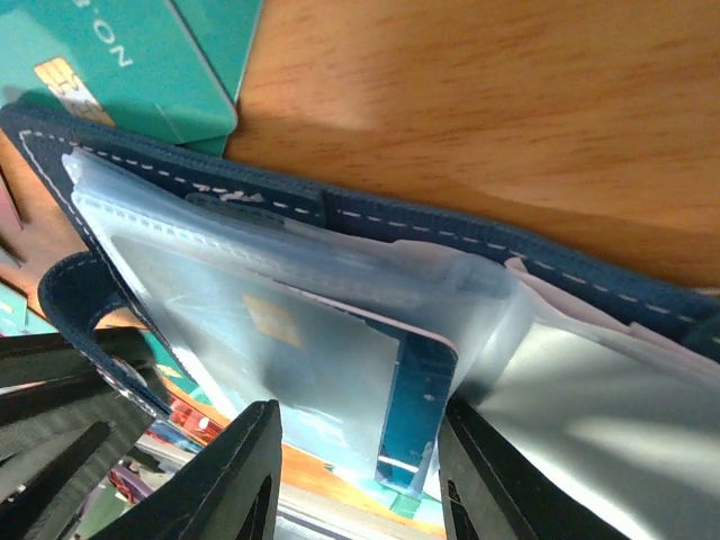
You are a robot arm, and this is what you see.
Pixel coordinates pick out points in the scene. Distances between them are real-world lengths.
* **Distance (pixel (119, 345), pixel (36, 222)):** 4 centimetres
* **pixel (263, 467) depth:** 9 centimetres
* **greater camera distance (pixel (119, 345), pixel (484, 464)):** pixel (119, 345)
